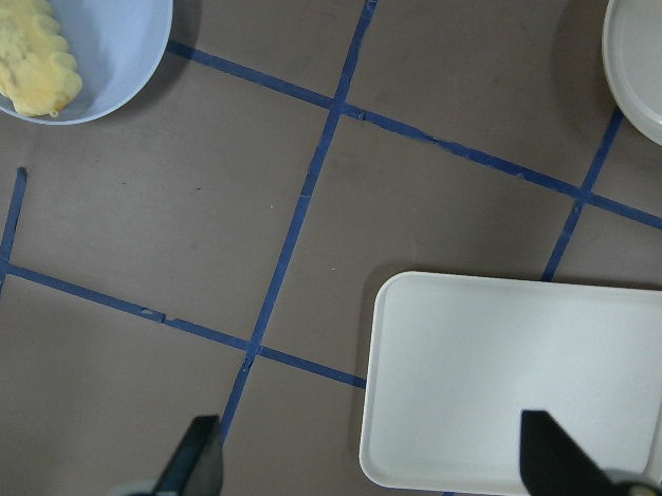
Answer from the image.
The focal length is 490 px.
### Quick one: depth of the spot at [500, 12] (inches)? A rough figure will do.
16

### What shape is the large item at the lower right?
It is a rectangle with rounded corners.

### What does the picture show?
A gripper is above a brownish surface marked with a grid of blue lines, with a white tray, a pale yellow item on a round dish at the upper left, and part of another white dish at the upper right.

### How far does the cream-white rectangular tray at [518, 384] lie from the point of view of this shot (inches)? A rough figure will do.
19

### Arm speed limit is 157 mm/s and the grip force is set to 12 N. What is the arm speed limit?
157 mm/s

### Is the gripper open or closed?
The gripper is open, with a wide gap between its two dark fingers.

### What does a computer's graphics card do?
It processes and produces the images shown on the screen.

